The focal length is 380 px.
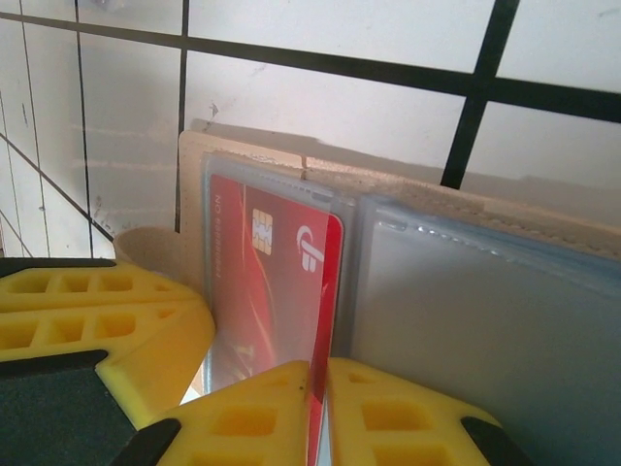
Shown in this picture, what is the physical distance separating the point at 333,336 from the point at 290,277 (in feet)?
0.06

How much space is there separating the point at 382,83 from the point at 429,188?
24 mm

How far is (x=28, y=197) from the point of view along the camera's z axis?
319 mm

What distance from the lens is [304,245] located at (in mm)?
90

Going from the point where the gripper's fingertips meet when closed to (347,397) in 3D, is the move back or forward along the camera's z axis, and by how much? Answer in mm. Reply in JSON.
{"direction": "back", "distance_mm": 23}

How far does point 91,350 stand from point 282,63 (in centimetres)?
8.7

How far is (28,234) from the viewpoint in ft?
1.13

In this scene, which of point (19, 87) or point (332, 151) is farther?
point (19, 87)

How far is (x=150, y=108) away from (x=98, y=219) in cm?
9.4

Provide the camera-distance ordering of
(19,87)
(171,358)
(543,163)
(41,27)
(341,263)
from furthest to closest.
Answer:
(19,87) > (41,27) > (171,358) > (341,263) > (543,163)

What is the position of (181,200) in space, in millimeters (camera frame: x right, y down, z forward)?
(-45, -13, 133)

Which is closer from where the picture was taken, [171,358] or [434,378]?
[434,378]

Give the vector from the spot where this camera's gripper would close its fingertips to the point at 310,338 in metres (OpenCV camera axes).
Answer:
(-0.002, -0.010, 0.001)

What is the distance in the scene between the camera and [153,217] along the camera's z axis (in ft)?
0.53

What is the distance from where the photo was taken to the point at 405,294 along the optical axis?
0.07 metres

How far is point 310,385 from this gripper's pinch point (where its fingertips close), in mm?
4

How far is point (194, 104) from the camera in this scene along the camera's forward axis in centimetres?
12.6

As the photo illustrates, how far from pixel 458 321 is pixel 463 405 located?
15 mm

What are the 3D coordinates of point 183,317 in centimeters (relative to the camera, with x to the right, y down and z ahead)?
(-3.8, 2.4, 11.5)

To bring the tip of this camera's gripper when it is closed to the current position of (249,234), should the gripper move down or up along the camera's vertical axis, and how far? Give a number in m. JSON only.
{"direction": "up", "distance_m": 0.035}

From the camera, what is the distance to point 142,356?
0.332 feet

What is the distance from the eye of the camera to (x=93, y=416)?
9.7cm

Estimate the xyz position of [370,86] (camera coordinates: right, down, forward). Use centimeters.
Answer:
(1.3, -3.2, 8.1)

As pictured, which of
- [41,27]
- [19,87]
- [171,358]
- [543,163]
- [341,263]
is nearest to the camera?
[543,163]

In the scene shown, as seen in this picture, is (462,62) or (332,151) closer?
(462,62)

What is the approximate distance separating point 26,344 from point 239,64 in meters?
0.10

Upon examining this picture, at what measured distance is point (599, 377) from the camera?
0.06 m
